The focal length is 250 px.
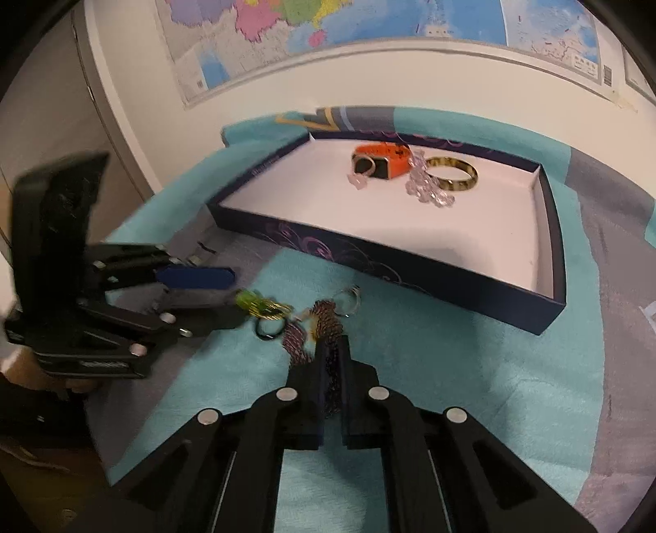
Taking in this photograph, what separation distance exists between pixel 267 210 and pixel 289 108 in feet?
0.986

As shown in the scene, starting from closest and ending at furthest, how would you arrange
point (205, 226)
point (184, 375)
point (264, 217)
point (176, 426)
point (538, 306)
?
1. point (538, 306)
2. point (176, 426)
3. point (184, 375)
4. point (264, 217)
5. point (205, 226)

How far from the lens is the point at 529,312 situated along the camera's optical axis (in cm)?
10.0

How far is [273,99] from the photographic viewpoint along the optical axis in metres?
0.389

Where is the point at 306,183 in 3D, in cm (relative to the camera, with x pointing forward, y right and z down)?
(25.7, -2.5, -10.9)

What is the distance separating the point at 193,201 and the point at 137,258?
19.7 centimetres

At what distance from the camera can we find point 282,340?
0.144 m

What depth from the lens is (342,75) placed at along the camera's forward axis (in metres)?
0.292

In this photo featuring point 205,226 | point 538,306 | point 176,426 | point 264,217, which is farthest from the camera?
point 205,226

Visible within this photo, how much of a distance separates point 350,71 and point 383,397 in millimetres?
416

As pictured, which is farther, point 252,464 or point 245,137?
point 245,137

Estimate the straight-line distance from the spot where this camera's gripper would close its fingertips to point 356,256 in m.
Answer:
0.061

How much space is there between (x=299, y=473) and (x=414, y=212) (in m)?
0.196

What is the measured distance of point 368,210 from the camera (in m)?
0.204

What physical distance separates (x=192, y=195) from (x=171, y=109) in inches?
23.04

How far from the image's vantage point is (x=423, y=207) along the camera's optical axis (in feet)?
0.637

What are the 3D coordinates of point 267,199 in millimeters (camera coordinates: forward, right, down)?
(254, -67, -91)

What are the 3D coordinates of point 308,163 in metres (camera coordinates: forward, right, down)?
(0.293, -0.026, -0.153)

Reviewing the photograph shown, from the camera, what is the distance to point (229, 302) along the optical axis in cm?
17.3

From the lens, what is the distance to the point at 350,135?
279 mm

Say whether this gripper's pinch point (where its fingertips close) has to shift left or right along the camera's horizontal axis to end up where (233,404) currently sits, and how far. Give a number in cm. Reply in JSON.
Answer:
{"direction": "left", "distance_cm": 5.5}

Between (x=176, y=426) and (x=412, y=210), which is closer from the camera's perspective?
(x=176, y=426)

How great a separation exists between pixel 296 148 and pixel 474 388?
1.065 ft

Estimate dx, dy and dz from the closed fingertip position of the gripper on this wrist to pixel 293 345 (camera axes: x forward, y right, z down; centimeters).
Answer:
(0.9, -2.1, -0.1)

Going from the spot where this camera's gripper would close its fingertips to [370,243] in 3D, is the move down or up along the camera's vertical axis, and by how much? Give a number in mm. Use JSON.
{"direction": "up", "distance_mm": 59}

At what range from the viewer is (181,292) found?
193 millimetres
